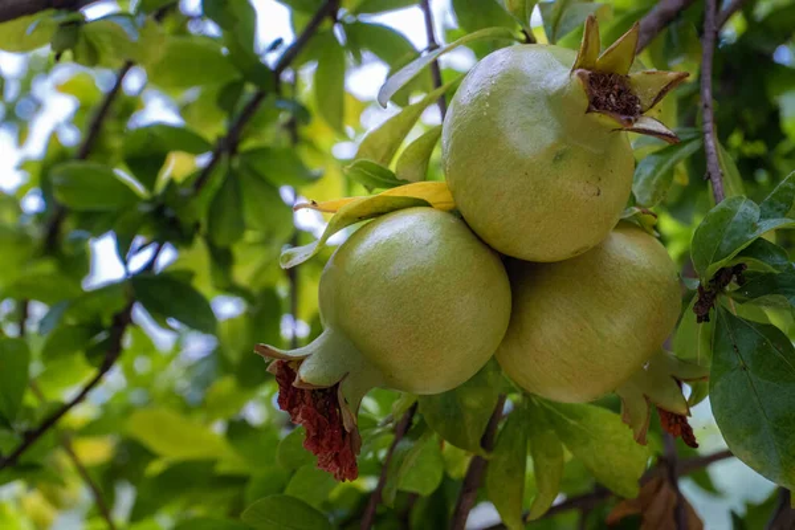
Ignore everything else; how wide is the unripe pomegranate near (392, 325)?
0.063 m
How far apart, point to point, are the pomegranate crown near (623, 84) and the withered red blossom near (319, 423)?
0.161 m
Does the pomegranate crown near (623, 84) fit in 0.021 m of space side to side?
No
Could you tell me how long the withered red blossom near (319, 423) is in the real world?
0.050 m
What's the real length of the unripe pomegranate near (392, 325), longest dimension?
0.091 m
